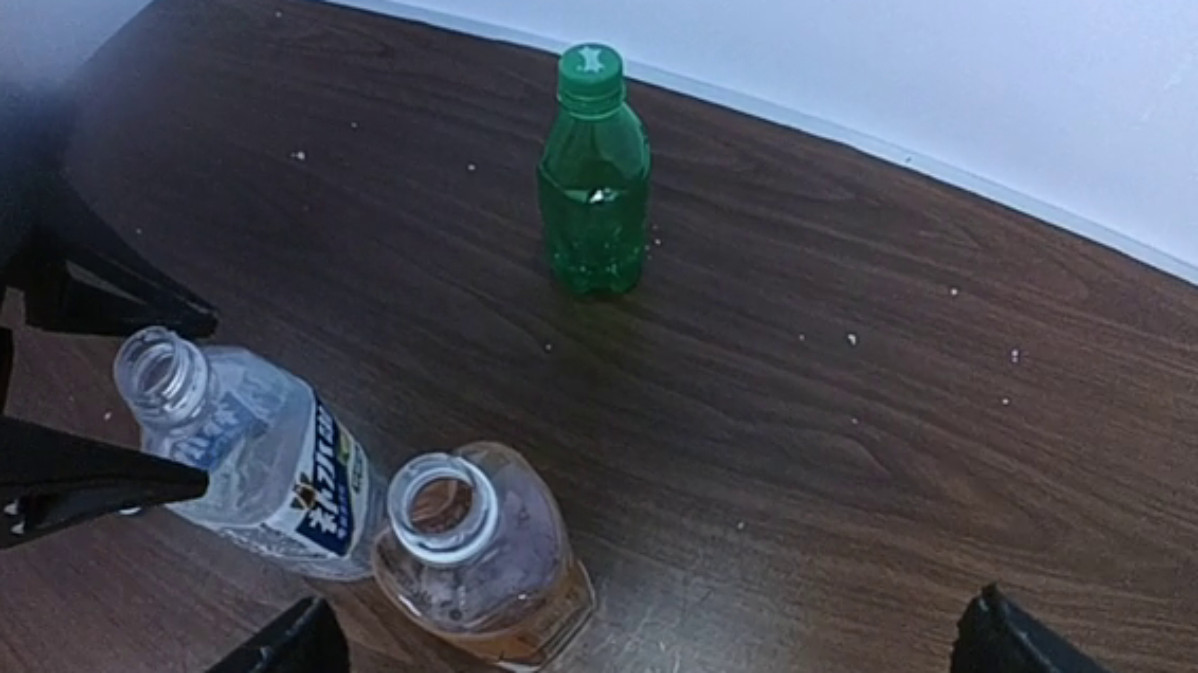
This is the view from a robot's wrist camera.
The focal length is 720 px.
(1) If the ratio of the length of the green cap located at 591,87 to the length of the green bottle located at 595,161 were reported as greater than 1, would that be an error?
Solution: Yes
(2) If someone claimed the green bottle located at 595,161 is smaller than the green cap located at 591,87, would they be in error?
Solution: Yes
